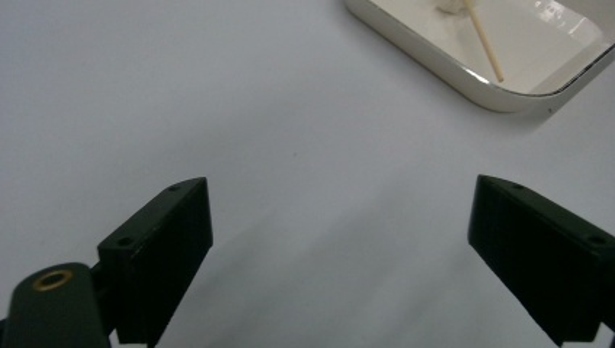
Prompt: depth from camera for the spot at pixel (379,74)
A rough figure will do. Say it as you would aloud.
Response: One hundred seventy-seven millimetres.

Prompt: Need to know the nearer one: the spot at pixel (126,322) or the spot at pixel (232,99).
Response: The spot at pixel (126,322).

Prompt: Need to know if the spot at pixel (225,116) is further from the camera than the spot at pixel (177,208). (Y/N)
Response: Y.

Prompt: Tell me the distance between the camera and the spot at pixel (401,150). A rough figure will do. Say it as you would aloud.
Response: One hundred fifty millimetres.

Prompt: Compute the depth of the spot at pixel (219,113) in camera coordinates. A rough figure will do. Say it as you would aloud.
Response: One hundred fifty-five millimetres.

